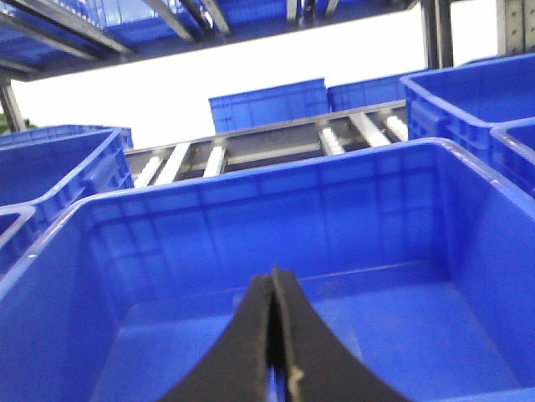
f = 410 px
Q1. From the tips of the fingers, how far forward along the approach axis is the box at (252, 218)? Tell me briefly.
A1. It's 0.338 m.

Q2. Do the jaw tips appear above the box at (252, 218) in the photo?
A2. No.

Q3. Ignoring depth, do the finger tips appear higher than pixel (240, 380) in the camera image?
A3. Yes.

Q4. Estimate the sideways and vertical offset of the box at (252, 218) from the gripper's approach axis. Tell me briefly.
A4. It's 0.017 m left and 0.125 m down.

